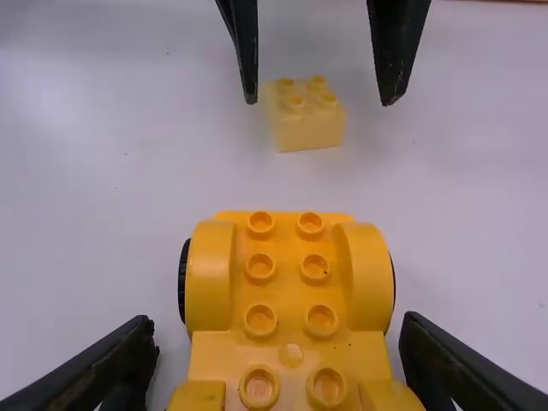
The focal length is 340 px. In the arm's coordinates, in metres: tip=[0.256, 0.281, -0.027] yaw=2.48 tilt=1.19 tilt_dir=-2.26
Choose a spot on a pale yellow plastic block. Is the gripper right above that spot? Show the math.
Pale yellow plastic block: at (304, 128)
Going straight down, the gripper lands at: (277, 332)
Gap right in the picture ~ 0.014 m
Gap up in the picture ~ 0.099 m
Picture right, in the arm's axes = (cos(yaw), sin(yaw)) = (cos(2.48), sin(2.48)) = (-0.789, 0.614)
Picture up, in the arm's axes = (-sin(yaw), cos(yaw)) = (-0.614, -0.789)
Move = gap right * picture right + gap up * picture up = 0.014 * (-0.789, 0.614) + 0.099 * (-0.614, -0.789) = (-0.072, -0.070) m
Goal = tip + move = (0.256, 0.281) + (-0.072, -0.070) = (0.184, 0.211) m
Length of the move = sqrt((-0.072)**2 + (-0.070)**2) = 0.100 m
Lined up (within 0.02 m)? 0.100 >= 0.02, so no
